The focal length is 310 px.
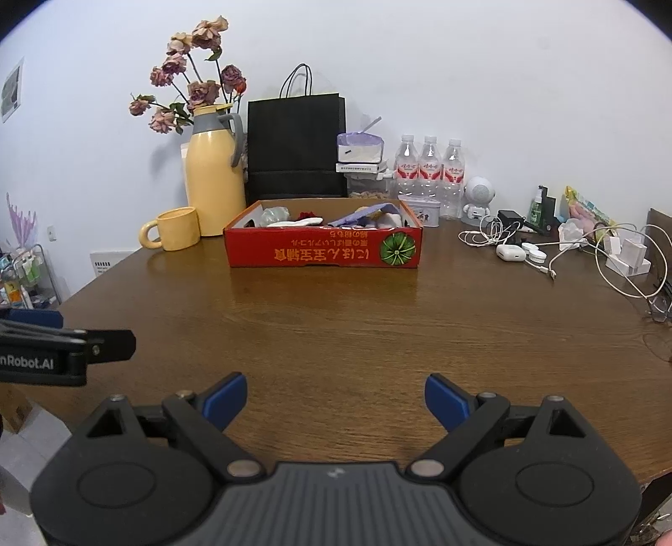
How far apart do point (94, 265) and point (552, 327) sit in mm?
1689

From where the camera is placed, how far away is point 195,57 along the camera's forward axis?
676 millimetres

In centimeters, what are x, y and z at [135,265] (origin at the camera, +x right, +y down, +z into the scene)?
(-43.1, -8.0, 56.4)

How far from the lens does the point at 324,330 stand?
0.364 metres

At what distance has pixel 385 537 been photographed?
3.8cm

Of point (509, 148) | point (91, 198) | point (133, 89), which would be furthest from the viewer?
point (91, 198)

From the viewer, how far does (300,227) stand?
0.481m

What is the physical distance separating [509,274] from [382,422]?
395 millimetres

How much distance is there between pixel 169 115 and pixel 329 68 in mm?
441

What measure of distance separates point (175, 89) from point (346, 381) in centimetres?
103.7

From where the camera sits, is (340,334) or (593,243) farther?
(593,243)

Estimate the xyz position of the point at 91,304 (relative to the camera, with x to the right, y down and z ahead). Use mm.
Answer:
(-433, 3, 425)

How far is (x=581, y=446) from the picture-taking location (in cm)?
5.1

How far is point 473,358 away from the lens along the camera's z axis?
31.3cm

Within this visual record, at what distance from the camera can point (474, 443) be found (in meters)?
0.064

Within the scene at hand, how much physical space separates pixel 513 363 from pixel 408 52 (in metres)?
0.791

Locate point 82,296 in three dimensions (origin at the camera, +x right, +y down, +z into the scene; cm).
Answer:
(-49.1, -1.2, 45.2)

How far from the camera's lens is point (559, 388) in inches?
10.29

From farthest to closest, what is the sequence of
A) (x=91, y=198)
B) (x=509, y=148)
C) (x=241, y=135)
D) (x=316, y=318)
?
(x=91, y=198)
(x=509, y=148)
(x=241, y=135)
(x=316, y=318)

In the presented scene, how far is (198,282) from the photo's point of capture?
0.479 meters

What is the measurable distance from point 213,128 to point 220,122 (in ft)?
0.068

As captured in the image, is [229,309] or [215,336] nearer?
[215,336]

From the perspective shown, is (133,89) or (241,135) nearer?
(241,135)
